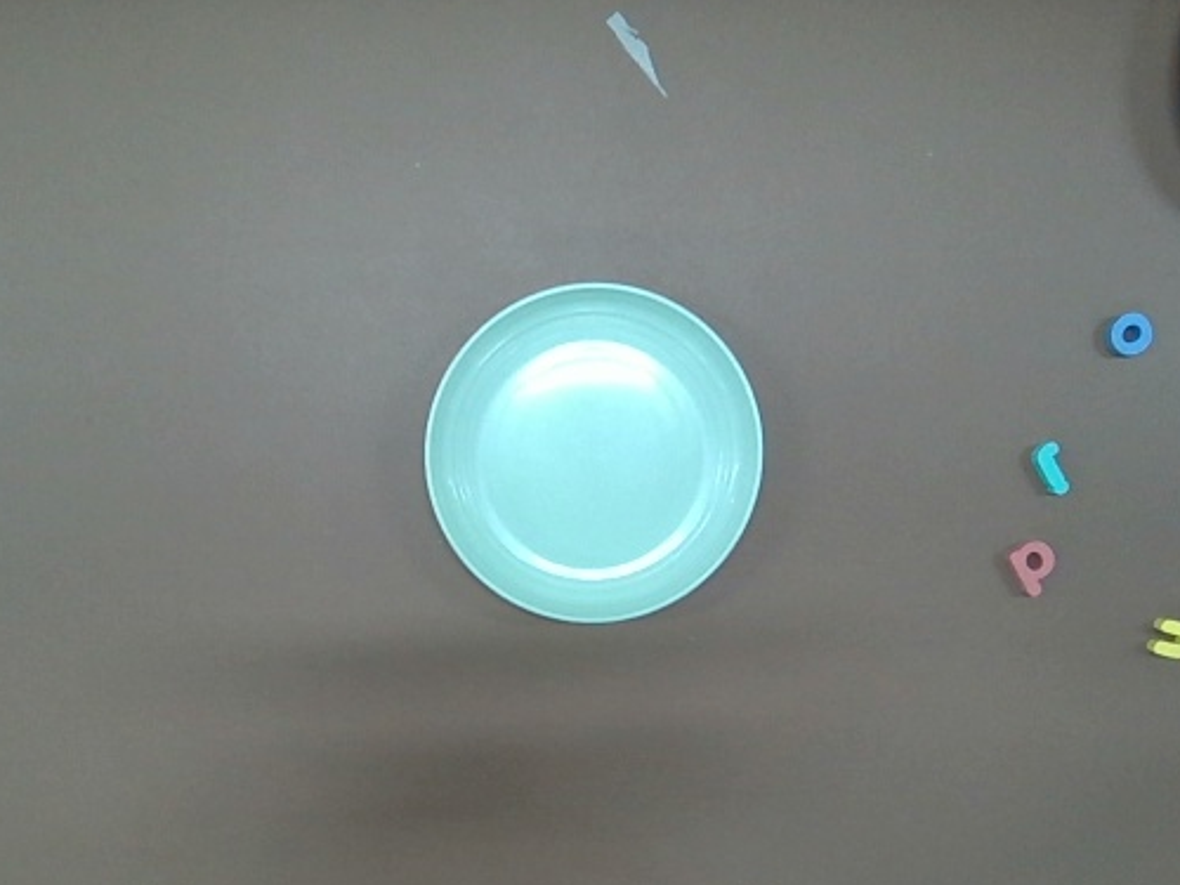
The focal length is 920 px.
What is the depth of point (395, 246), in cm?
54.3
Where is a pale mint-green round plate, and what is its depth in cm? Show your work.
Pixel: (593, 463)
Edges: (473, 572), (712, 334)
Apparent size = √((712 - 473)² + (572 - 334)²) = 337 px
Actual size ≈ 19.8 cm
Distance from the camera = focal length × actual size / apparent size = 920 × 19.8 / 337 = 54.1 cm
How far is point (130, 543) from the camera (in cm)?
57.0
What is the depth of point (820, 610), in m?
0.576
